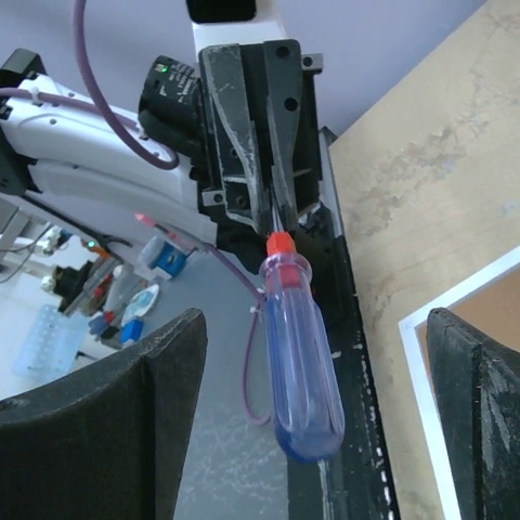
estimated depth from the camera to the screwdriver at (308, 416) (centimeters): 12.4
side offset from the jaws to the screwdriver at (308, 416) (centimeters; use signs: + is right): -0.2
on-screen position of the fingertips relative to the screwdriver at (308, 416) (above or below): above
